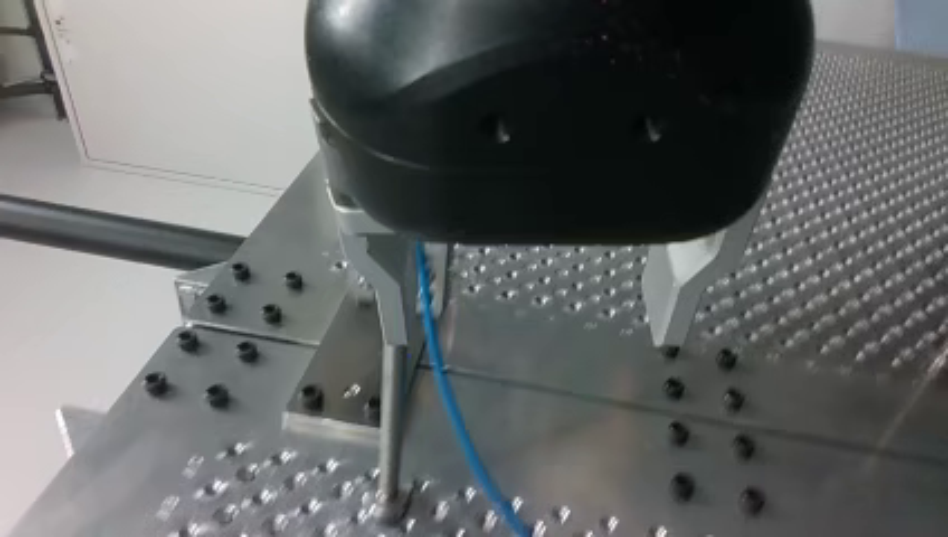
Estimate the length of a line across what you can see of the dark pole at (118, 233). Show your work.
Real span: about 2.5 cm
Edges: (115, 255), (121, 218)
Span in pixels = sqrt((121 - 115)^2 + (255 - 218)^2) = 37 px
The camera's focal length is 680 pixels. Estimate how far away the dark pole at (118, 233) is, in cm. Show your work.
Depth = focal length * real span / span in pixels = 680 * 2.5 / 37 = 45.9 cm
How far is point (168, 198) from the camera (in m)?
1.690
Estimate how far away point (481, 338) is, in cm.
36.3
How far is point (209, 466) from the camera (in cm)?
28.3
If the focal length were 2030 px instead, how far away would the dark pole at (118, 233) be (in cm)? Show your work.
Depth = focal length * real span / span in pixels = 2030 * 2.5 / 37 = 137.2 cm
